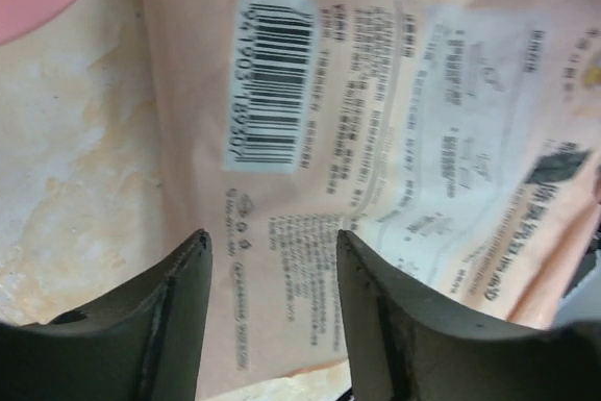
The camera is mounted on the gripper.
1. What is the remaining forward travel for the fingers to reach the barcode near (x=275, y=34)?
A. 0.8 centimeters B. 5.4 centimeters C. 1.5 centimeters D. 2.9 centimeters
B
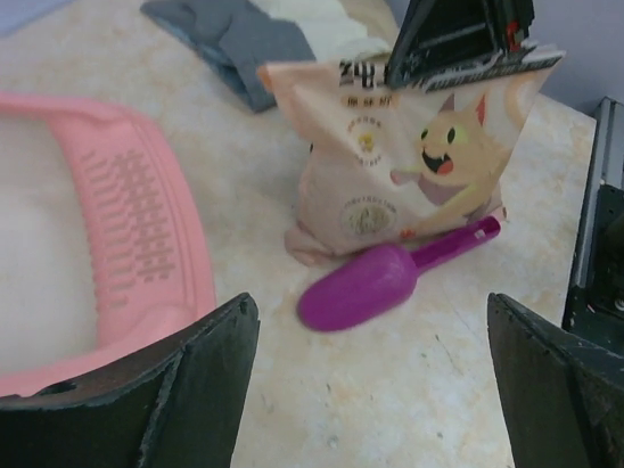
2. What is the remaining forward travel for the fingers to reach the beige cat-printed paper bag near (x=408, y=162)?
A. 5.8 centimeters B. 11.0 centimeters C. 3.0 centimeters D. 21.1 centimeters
D
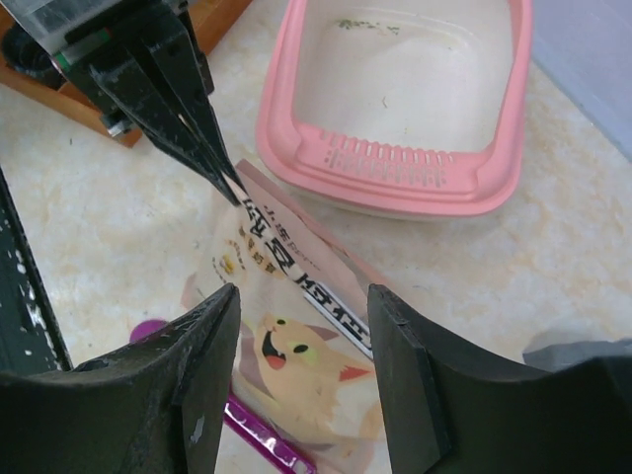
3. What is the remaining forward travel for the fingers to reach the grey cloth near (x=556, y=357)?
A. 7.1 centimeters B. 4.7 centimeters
A
